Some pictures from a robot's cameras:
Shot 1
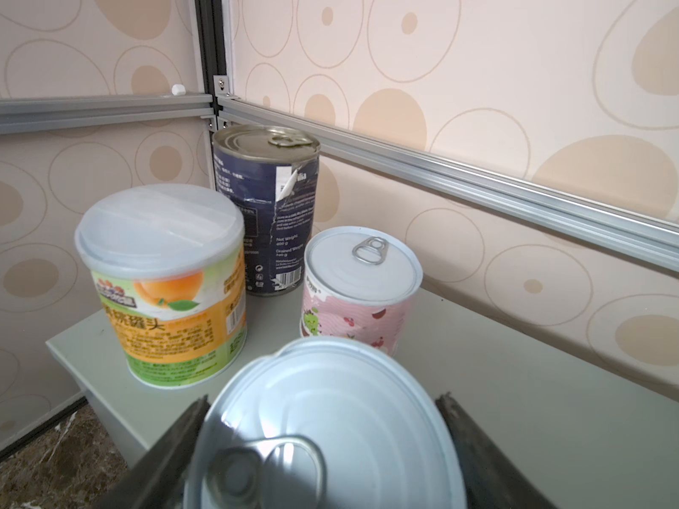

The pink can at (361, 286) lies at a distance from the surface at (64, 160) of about 18.2 inches.
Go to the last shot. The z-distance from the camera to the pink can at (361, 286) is 6.5 inches.
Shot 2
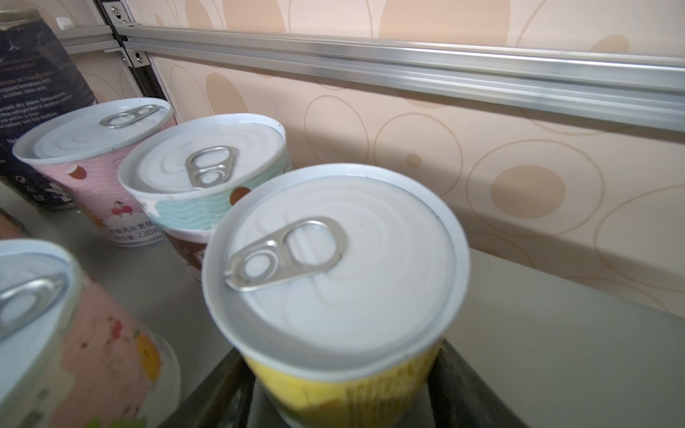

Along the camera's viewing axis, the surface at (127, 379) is 2.9 inches out.
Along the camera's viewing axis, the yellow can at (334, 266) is 2.6 inches out.
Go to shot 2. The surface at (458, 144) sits 9.4 inches from the camera.
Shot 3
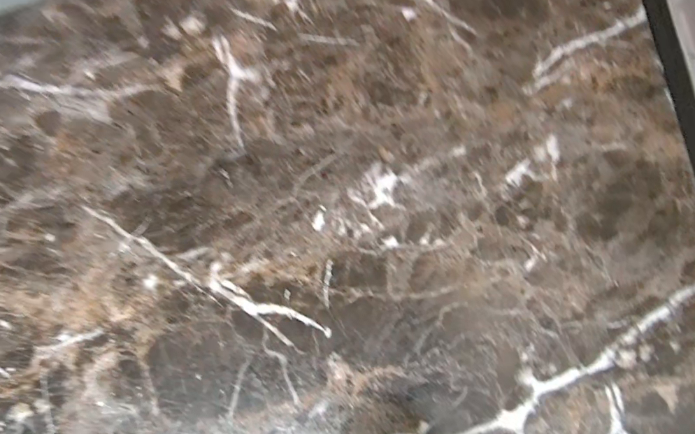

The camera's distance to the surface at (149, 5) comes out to 12.2 inches.
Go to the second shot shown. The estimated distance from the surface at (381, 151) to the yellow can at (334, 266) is 9.7 inches.
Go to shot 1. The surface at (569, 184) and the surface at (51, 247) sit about 25.9 inches from each other.
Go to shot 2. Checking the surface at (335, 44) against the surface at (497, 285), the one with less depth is the surface at (497, 285).
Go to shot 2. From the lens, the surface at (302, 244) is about 2.8 inches away.
